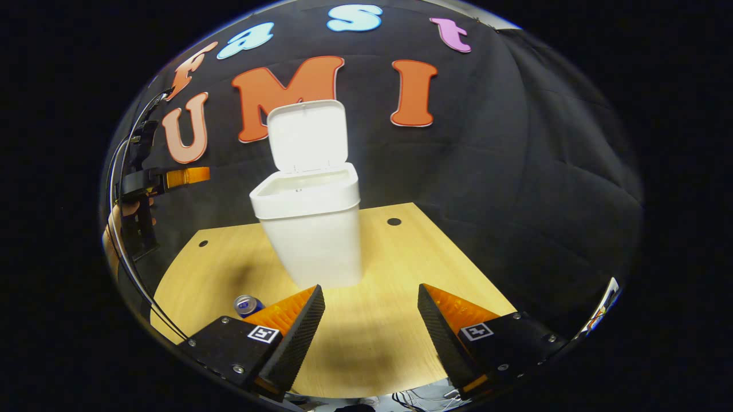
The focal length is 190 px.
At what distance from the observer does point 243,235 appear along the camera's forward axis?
0.595m

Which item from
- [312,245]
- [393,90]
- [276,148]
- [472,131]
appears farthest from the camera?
[472,131]

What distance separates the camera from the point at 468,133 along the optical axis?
56.4 centimetres

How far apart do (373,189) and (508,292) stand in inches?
36.94

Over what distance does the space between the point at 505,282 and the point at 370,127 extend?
3.351 feet

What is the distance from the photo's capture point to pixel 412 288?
1.262ft

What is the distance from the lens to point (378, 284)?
40.8 cm

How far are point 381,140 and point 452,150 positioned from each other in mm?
298

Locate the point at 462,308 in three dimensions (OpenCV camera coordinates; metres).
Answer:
(0.063, 0.073, 0.093)

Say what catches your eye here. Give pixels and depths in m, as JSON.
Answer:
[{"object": "white bin", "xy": [311, 234], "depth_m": 0.309}, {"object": "pop can", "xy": [247, 305], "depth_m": 0.229}, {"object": "desk", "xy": [395, 274], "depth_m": 0.431}]

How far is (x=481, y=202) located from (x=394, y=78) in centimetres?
61.7

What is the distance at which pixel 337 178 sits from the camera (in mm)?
445

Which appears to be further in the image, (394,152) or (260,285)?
(394,152)

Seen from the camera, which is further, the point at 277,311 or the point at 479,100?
the point at 479,100

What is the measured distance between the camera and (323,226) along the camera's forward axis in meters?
0.304

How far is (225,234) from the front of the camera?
0.595 m

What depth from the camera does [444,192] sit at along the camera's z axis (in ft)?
2.385

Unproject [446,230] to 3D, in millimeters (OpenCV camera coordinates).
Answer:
(370, 103, 799)
